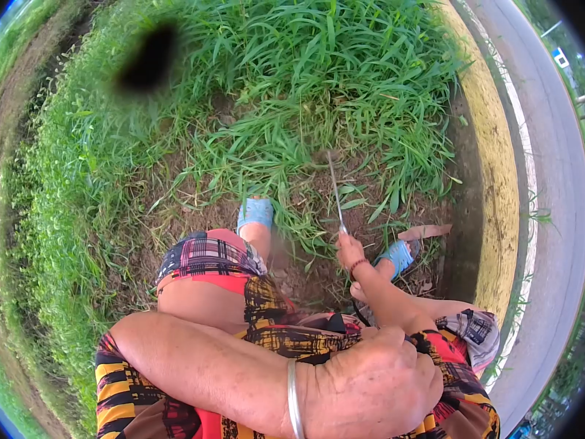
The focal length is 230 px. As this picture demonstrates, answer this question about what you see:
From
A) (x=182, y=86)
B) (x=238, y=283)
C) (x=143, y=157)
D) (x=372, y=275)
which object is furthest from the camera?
(x=143, y=157)

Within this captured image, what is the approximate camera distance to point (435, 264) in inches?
23.85

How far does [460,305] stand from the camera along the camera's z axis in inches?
13.26

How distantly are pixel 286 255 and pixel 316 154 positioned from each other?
0.303 metres

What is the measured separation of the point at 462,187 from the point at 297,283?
1.960 ft

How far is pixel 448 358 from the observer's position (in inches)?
7.23

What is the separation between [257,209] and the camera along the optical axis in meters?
0.594

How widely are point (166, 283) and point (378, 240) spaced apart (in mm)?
584

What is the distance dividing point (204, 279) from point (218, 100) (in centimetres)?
66.6

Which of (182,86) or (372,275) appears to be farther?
(182,86)

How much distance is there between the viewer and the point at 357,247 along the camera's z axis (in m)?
0.526

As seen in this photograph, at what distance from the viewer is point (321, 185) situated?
2.053ft

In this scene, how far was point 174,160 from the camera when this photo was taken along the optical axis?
2.220 ft

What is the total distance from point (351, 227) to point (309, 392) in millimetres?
562

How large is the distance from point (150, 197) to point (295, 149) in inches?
20.50

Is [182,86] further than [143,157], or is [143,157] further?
[143,157]

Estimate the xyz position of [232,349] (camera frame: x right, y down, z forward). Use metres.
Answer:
(-0.045, 0.101, 0.150)

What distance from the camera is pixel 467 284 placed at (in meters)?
0.509

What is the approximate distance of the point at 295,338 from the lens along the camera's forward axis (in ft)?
0.706

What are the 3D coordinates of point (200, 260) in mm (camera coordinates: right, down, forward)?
(-92, 41, 209)

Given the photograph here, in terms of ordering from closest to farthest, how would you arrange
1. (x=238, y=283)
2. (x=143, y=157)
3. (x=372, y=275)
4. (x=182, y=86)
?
(x=238, y=283), (x=372, y=275), (x=182, y=86), (x=143, y=157)

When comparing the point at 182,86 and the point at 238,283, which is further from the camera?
the point at 182,86

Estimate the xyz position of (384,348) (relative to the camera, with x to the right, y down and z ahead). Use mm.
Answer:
(59, 81, 116)
